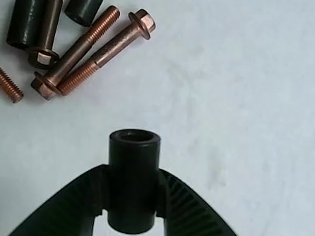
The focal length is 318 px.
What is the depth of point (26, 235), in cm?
9.3
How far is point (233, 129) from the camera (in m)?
0.216
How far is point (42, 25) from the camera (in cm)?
19.8
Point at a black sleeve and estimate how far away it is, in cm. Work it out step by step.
Location: (133, 174)
Opposite edges: (131, 234), (136, 129)
Size in pixels = √((136 − 131)² + (234 − 129)²) = 105 px
Actual size ≈ 4.4 cm
Depth = focal length × actual size ÷ size in pixels = 318 × 4.4 ÷ 105 = 13.3 cm
